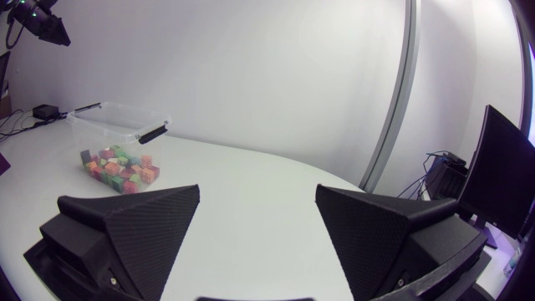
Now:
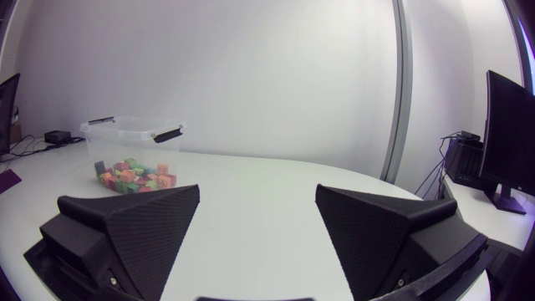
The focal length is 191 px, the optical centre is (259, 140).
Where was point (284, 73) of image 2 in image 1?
[279, 66]
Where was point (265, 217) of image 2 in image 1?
[242, 220]
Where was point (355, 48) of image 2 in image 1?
[357, 50]
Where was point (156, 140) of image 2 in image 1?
[141, 141]
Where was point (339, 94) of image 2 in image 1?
[332, 94]
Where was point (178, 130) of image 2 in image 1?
[163, 127]
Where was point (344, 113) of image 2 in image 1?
[334, 114]
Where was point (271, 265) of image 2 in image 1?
[242, 270]
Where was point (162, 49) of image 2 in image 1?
[155, 29]
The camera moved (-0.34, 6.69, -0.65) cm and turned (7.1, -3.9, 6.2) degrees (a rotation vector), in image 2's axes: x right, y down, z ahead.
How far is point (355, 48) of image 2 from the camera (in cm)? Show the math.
In image 1: (357, 50)
Lens distortion: too large to triangulate
Estimated depth: about 72.7 cm
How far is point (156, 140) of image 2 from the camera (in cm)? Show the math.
In image 1: (141, 141)
Lens distortion: too large to triangulate
Estimated depth: about 34.9 cm
